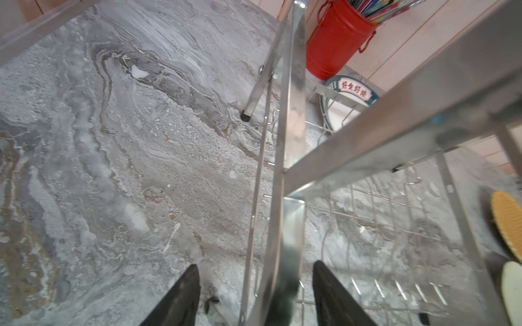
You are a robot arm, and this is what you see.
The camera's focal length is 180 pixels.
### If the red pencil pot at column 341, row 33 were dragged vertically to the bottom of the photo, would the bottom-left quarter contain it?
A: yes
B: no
B

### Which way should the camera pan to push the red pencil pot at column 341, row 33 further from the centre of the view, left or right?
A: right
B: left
B

